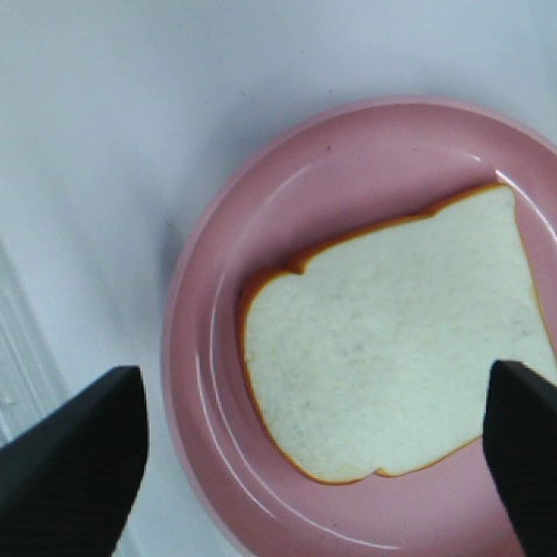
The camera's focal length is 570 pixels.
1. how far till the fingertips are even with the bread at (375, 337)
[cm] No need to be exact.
Estimated 10 cm.
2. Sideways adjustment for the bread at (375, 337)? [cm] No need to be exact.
3 cm to the right or so.
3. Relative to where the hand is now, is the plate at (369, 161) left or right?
Looks like right.
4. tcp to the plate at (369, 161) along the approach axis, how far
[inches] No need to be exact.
Roughly 6 in ahead of the tips.
